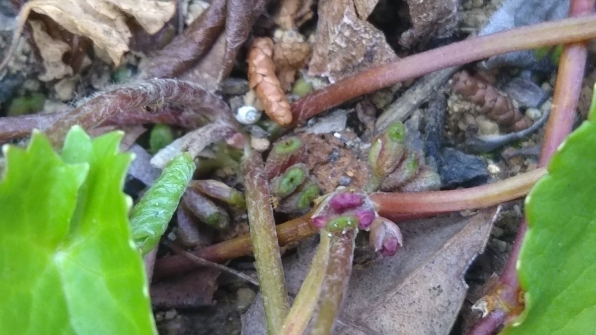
What's the depth of point <589, 157> in this frame in m?
I'd say 0.062 m.
camera to the young leaf near <160, 202> distance pls
In m, please.
0.072 m, roughly.
How far away does the cluster of flower buds near <358, 218> sit from the point where this was shot in m?
Somewhere near 0.072 m.
From the camera, how far is the brown scaly bud near <267, 82> in m?
Somewhere near 0.084 m.
How far is the young leaf near <160, 202> away from the dark rock near <461, 169> in m?
Looks like 0.029 m.
Report the depth value at the hairy plant stem near <416, 207>. In m, please.
Its depth is about 0.076 m.
